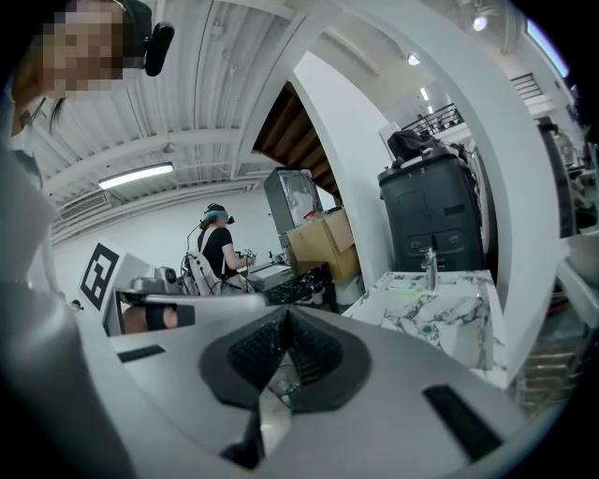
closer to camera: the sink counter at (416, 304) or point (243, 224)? the sink counter at (416, 304)
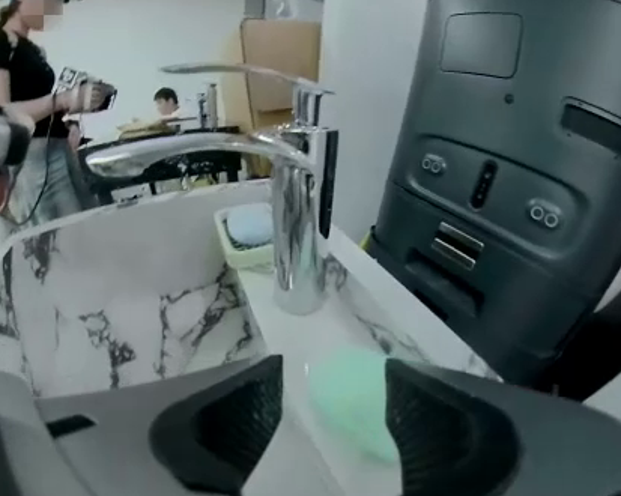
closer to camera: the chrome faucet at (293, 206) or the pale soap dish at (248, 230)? the chrome faucet
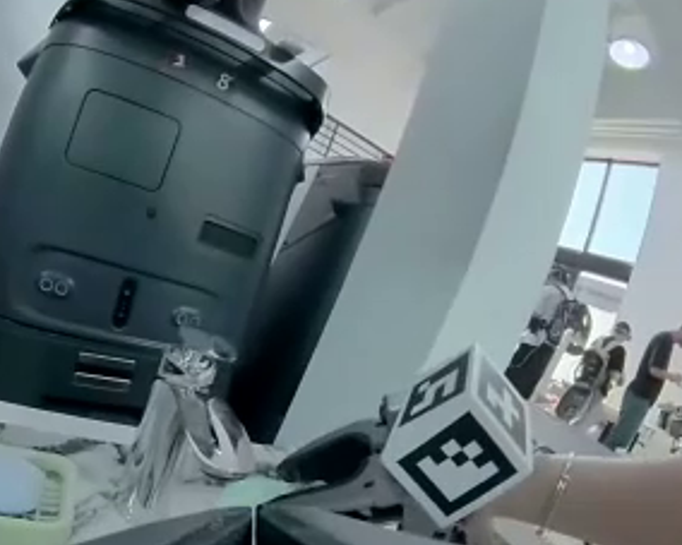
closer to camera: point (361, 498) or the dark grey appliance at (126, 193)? point (361, 498)
